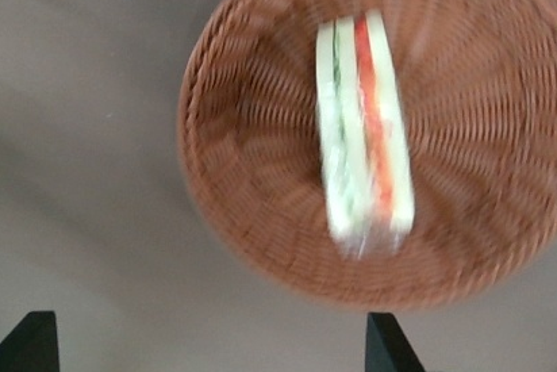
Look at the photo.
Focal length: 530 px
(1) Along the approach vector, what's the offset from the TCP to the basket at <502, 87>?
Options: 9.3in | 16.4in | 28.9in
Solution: 9.3in
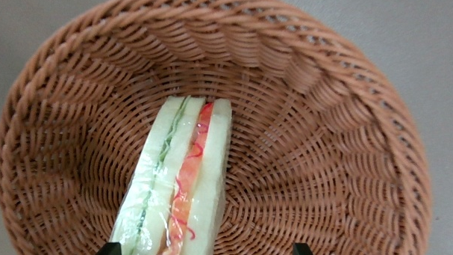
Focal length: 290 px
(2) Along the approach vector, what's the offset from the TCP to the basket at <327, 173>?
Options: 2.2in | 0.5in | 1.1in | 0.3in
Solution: 2.2in
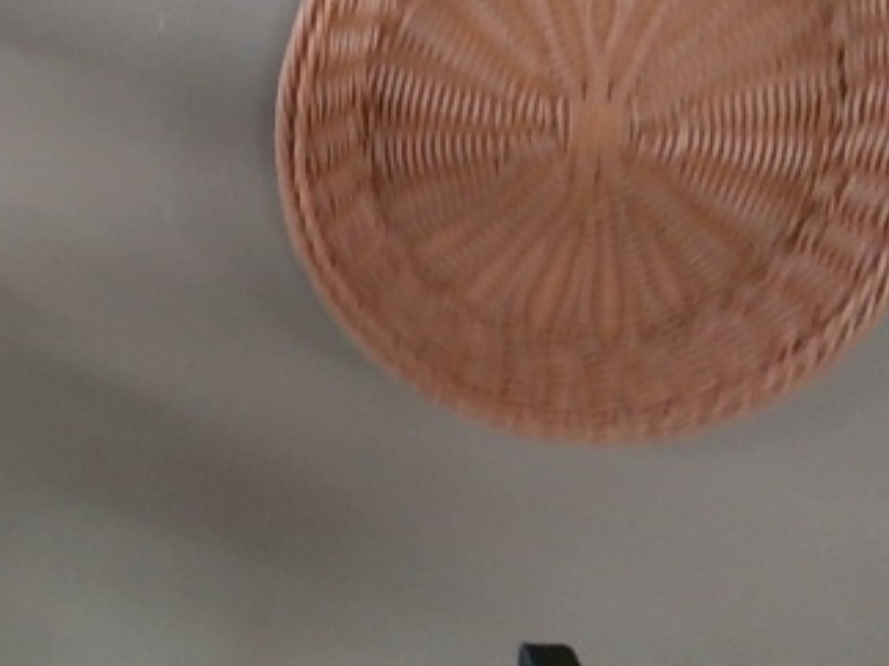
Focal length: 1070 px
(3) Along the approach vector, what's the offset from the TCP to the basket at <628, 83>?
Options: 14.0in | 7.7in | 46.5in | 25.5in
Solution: 14.0in
